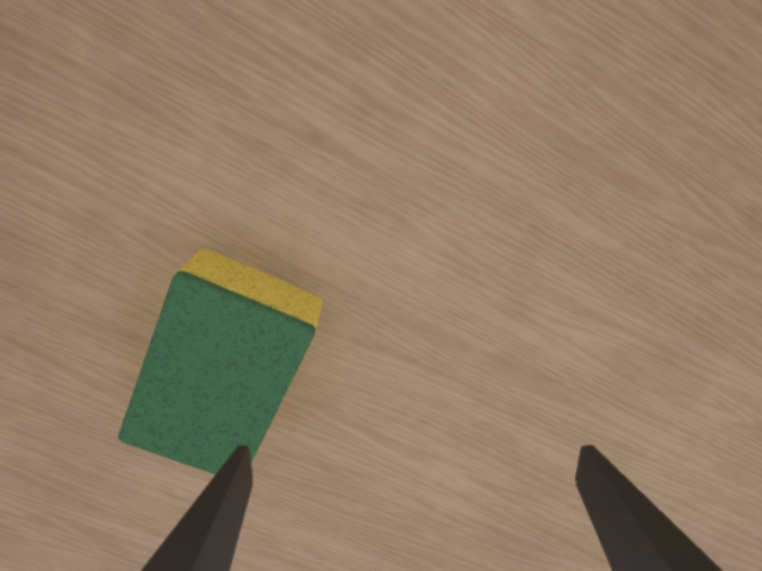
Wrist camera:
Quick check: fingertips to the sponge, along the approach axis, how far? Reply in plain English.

9.4cm or so.

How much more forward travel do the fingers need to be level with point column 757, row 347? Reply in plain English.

It's 13.0cm.

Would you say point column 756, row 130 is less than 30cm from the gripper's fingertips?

yep

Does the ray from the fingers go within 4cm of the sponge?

nope

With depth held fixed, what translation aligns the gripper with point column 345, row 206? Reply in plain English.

It needs 2.6cm left and 4.3cm up.

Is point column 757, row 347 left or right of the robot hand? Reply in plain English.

Right.

